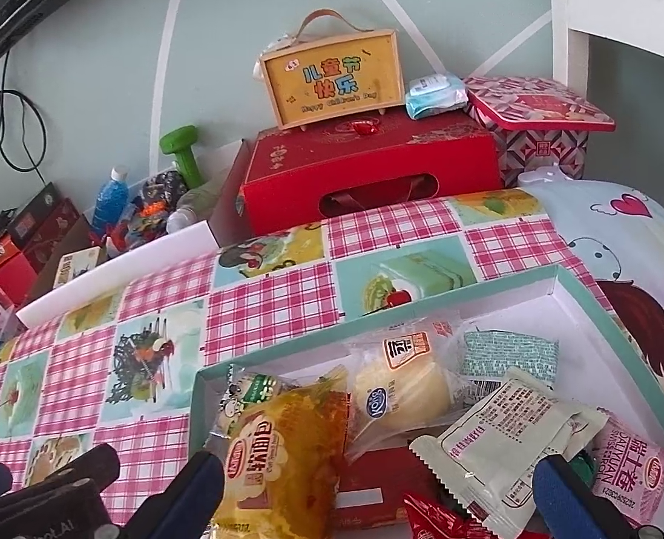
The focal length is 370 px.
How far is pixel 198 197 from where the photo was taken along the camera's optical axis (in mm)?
532

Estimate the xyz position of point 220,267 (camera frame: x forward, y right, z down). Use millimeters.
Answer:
(378, -116, -5)

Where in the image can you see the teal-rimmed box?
(641,356)

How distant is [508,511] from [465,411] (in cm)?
6.5

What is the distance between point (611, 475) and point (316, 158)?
450mm

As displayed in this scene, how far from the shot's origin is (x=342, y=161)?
0.45 metres

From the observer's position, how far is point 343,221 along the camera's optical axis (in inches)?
15.12

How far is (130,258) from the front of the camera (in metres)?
0.43

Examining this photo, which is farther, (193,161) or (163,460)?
(193,161)

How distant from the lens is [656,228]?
0.28 m

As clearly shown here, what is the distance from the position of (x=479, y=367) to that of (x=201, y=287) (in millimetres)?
277

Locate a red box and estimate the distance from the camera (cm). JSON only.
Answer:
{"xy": [375, 495], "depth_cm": 15.7}

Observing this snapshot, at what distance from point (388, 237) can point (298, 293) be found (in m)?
0.10

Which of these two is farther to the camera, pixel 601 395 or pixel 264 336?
pixel 264 336

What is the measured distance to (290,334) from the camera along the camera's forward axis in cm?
30.0

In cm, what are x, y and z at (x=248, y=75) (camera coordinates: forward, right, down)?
(59.4, -15.5, -35.4)

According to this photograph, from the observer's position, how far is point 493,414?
0.498 feet

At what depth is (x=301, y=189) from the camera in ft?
1.51

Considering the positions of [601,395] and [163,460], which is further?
[163,460]

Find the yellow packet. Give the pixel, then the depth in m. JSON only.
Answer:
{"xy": [278, 483], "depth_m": 0.123}
